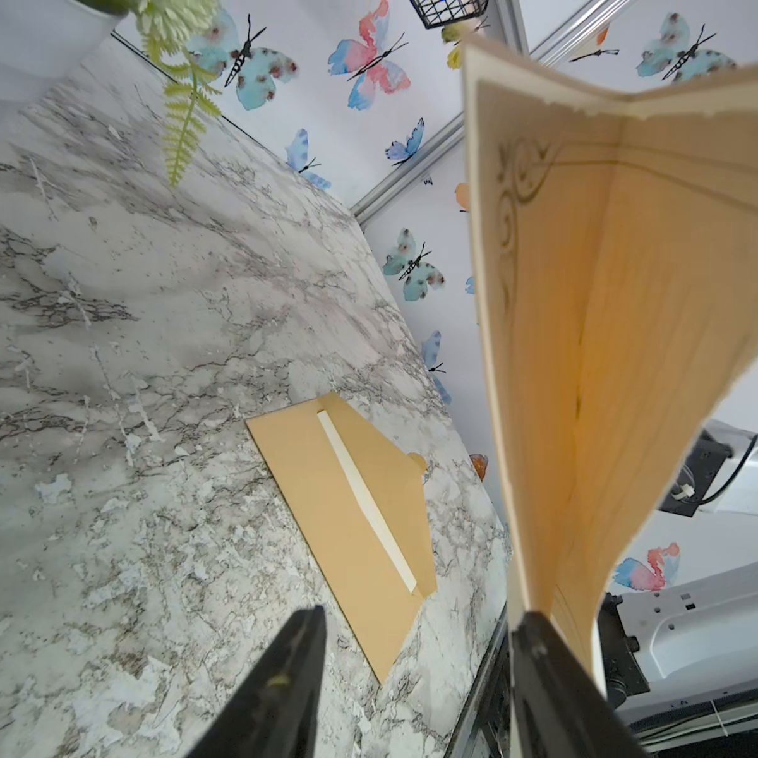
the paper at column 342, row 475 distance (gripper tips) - 322 mm
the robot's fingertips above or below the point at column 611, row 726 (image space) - above
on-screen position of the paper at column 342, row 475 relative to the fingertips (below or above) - above
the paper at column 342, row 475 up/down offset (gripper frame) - down 167 mm
